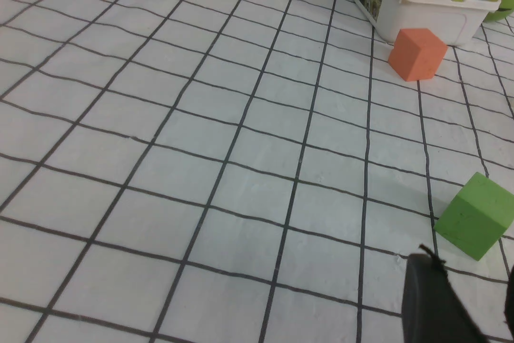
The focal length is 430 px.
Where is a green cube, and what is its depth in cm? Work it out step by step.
Pixel: (477, 218)
Edges: (456, 246), (500, 186)
Span in the image = √((500 - 456)² + (246 - 186)²) = 74 px
True span ≈ 4.6 cm
Distance from the camera = focal length × true span / span in the image = 430 × 4.6 / 74 = 26.7 cm
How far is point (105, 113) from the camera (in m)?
0.294
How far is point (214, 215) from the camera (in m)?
0.256
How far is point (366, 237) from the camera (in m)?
0.269
